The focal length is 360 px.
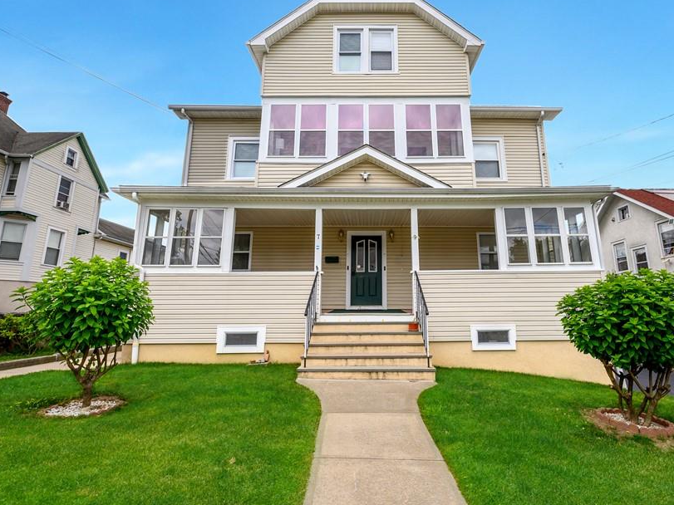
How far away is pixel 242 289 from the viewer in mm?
8793

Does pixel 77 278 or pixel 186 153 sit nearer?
pixel 77 278

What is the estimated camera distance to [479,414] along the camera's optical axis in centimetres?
509

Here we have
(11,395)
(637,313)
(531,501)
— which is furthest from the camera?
(11,395)

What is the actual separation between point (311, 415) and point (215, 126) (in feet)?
34.9

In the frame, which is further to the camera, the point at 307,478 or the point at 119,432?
the point at 119,432

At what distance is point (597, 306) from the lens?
4653 millimetres

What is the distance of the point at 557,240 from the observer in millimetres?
8530

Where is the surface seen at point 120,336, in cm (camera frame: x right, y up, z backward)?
(-310, -120, -560)

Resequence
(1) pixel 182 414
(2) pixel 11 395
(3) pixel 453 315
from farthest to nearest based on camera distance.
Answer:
(3) pixel 453 315
(2) pixel 11 395
(1) pixel 182 414

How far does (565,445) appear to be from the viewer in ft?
13.4

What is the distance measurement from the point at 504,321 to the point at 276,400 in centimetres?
546

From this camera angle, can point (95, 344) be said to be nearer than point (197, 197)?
Yes

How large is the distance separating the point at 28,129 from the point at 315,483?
74.5 ft

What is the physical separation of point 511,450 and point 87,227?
2140 centimetres

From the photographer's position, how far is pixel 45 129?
18.7m

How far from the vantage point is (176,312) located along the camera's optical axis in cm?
881

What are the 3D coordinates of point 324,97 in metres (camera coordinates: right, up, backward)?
(-0.35, 5.06, -11.47)

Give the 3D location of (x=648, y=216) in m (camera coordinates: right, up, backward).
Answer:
(15.30, 1.79, -16.22)

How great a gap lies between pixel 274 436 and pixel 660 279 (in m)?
5.37

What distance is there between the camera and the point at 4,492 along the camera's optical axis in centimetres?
331

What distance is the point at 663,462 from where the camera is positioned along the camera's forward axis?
372 centimetres

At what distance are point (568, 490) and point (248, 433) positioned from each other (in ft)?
11.0
